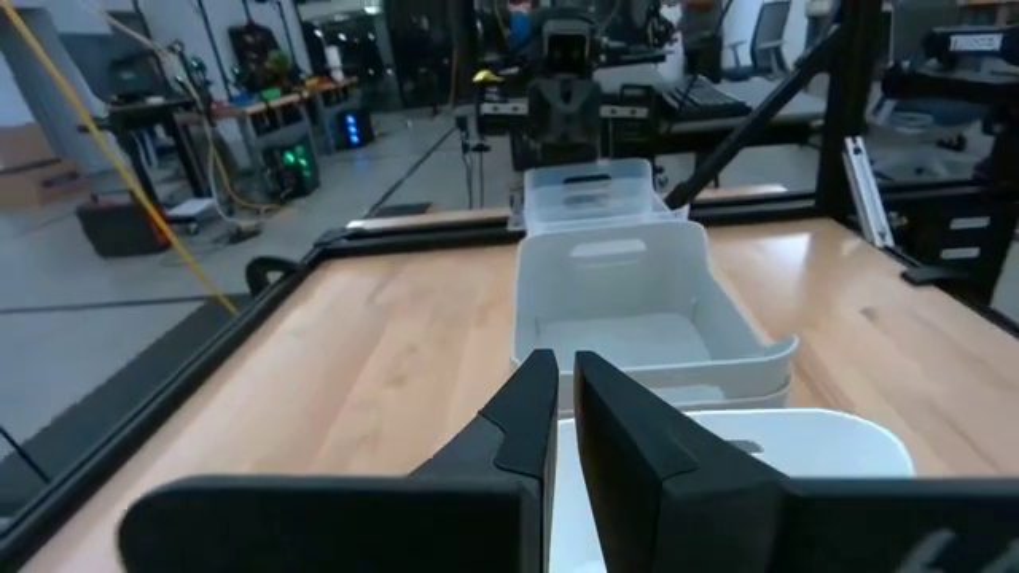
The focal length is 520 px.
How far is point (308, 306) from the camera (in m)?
0.631
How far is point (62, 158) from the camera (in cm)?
468.9
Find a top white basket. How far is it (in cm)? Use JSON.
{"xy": [581, 196], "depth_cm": 56.4}
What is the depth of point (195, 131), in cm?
386.3
